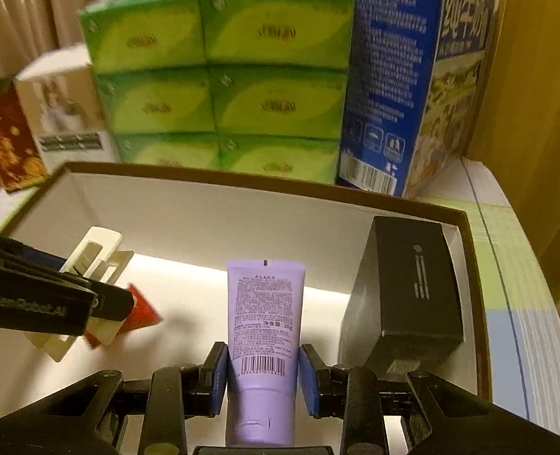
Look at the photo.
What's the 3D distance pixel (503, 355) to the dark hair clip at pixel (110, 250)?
This photo doesn't show any dark hair clip.

Can you see the purple tube? Yes or no?
yes

Guess how far the black box is from the lens.
15.9 cm

Is there a blue carton in view? Yes or no?
yes

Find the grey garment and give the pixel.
There isn't a grey garment in this view.

